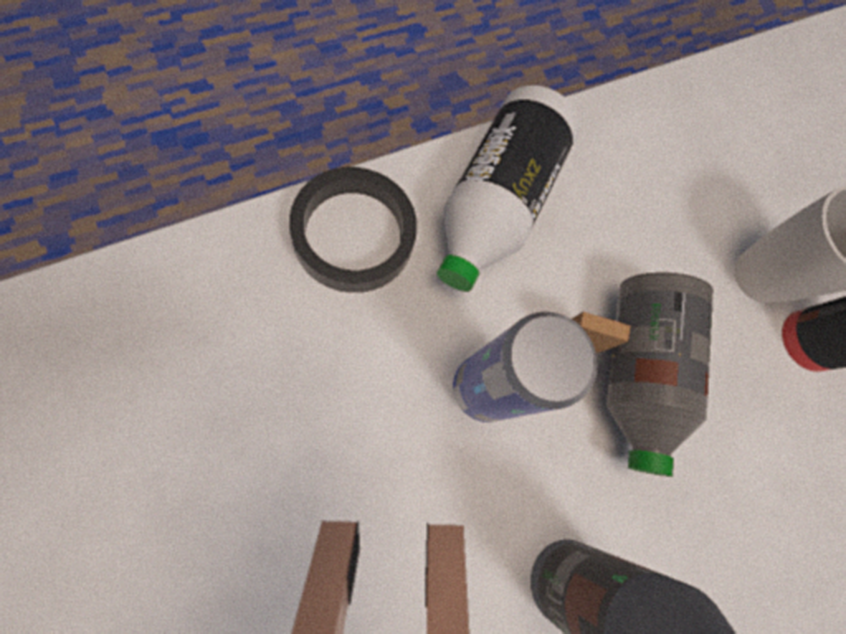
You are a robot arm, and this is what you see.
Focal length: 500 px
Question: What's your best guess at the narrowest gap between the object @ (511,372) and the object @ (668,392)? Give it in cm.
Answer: 6.1 centimetres

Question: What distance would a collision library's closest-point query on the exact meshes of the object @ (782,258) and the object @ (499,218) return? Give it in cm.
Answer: 17.7 centimetres

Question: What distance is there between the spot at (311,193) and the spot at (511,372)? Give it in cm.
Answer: 22.0 centimetres

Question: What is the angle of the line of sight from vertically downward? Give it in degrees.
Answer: 17°

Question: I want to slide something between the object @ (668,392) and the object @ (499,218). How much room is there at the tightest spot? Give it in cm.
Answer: 8.4 centimetres

